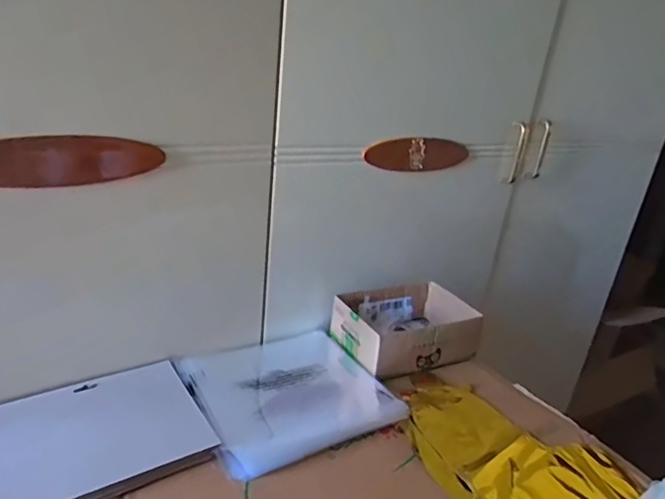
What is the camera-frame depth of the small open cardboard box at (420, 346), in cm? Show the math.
Edge pixels: (330, 335), (483, 316)
True size across the line of sight ≈ 23.3 cm
Size in the image = √((483 − 330)² + (335 − 316)²) = 154 px
Focal length ≈ 490 px
Distance from the camera = focal length × true size / size in the image = 490 × 23.3 / 154 = 74.1 cm
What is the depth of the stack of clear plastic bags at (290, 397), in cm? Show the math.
Edge pixels: (226, 472), (404, 402)
True size across the line of sight ≈ 23.7 cm
Size in the image = √((404 − 226)² + (472 − 402)²) = 191 px
Distance from the camera = focal length × true size / size in the image = 490 × 23.7 / 191 = 60.8 cm
